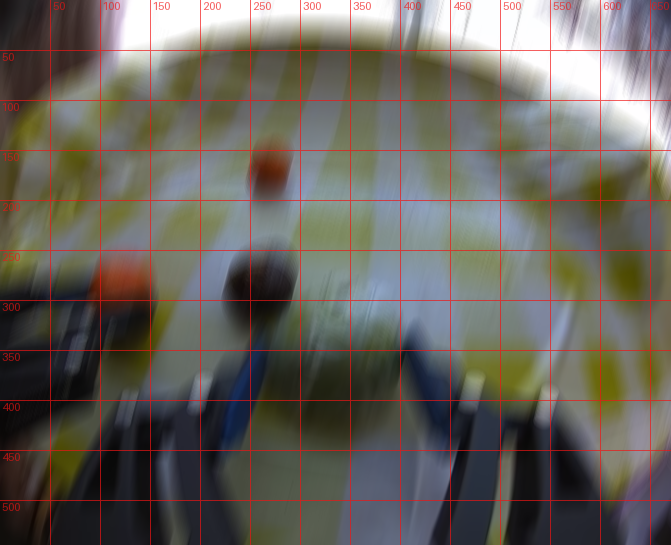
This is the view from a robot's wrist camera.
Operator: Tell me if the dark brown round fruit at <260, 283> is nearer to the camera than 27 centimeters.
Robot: Yes
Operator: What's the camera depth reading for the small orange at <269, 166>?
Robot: 21.6 centimeters
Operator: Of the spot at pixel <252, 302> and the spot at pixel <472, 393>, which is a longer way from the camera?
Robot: The spot at pixel <252, 302>
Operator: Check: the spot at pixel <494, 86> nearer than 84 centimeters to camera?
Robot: Yes
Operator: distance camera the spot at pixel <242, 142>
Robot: 31.1 centimeters
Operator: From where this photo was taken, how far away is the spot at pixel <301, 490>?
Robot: 8.7 centimeters
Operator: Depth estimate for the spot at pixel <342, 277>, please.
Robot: 16.7 centimeters
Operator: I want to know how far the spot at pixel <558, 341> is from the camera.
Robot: 13.7 centimeters
